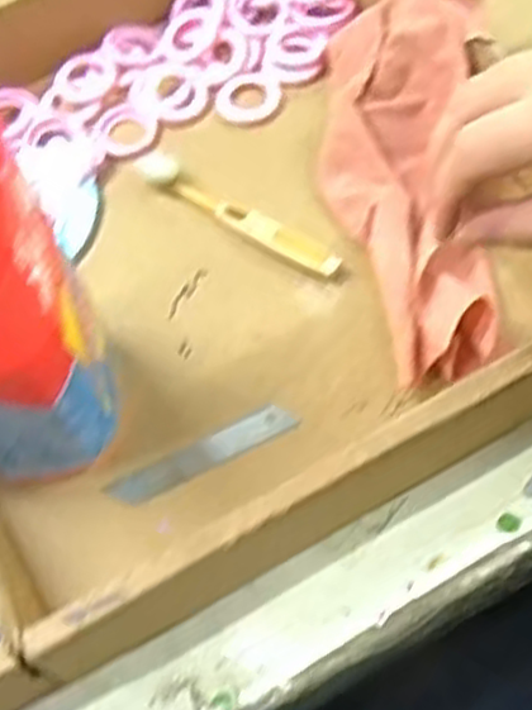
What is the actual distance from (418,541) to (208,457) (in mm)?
113

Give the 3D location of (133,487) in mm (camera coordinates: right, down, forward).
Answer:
(-66, 67, 427)

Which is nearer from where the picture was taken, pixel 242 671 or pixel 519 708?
pixel 242 671

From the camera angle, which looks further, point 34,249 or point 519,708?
point 519,708

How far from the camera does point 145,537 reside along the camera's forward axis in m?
0.41

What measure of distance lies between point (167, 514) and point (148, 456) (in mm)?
35

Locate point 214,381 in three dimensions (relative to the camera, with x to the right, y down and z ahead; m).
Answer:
(-0.026, 0.016, 0.456)

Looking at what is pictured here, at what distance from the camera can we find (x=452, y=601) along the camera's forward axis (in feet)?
1.25

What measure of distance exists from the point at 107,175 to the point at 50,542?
229mm

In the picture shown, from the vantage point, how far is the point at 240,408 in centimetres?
44.6

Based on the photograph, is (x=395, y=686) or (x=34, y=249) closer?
(x=34, y=249)

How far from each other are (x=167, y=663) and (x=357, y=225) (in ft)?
0.83

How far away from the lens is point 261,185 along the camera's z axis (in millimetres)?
516

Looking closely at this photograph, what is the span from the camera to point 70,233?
0.52 meters

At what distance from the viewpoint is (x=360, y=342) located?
454mm

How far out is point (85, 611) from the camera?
1.112 ft

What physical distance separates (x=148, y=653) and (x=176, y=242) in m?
0.24

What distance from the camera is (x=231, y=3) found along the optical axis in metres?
0.59

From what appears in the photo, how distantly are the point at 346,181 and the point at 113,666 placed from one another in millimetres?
290

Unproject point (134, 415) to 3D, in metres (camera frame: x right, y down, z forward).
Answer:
(-0.068, 0.033, 0.451)

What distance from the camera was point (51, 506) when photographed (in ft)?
1.40
